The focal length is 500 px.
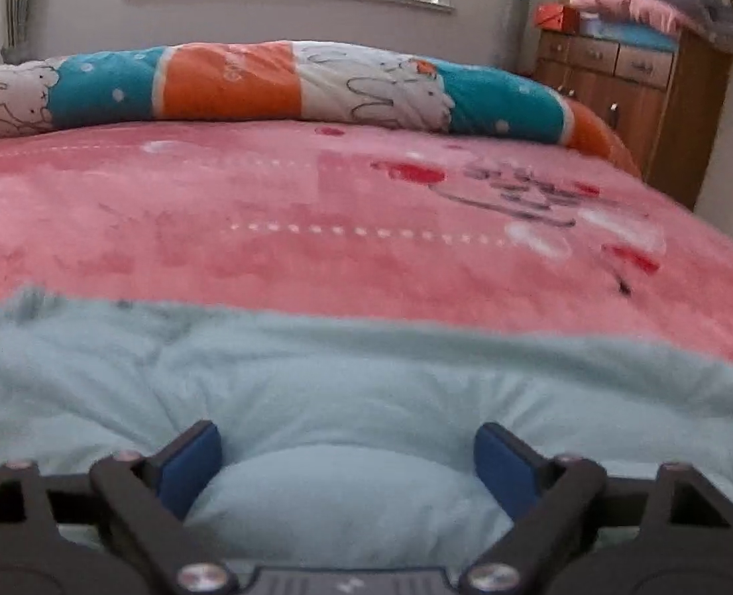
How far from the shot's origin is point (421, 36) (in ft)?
6.38

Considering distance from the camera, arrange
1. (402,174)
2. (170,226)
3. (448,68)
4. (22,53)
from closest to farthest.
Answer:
(170,226) → (402,174) → (448,68) → (22,53)

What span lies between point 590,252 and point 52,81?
85.3 centimetres

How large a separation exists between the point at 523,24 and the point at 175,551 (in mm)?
2363

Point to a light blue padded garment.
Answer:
(327,381)

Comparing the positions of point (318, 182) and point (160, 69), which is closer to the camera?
point (318, 182)

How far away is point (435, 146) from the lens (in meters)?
0.69

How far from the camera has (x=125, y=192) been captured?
1.373ft

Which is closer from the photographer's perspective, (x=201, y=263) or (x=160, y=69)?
(x=201, y=263)

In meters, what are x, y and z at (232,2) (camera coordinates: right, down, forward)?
(-0.547, -1.243, 1.745)

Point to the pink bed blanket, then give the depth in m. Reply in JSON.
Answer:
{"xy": [220, 223], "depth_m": 0.374}

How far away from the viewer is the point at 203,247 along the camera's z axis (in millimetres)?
339

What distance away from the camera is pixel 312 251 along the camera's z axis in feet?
1.15

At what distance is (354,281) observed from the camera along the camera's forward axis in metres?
0.32

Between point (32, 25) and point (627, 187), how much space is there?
7.476ft

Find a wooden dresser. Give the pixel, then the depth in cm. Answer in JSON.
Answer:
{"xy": [637, 103], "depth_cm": 131.4}

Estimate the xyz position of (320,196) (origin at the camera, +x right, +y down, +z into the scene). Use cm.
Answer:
(-4.1, -9.2, 44.0)

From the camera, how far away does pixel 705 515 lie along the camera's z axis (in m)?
0.07

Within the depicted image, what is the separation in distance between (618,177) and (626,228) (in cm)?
29.0

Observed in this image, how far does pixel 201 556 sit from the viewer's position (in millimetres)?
62
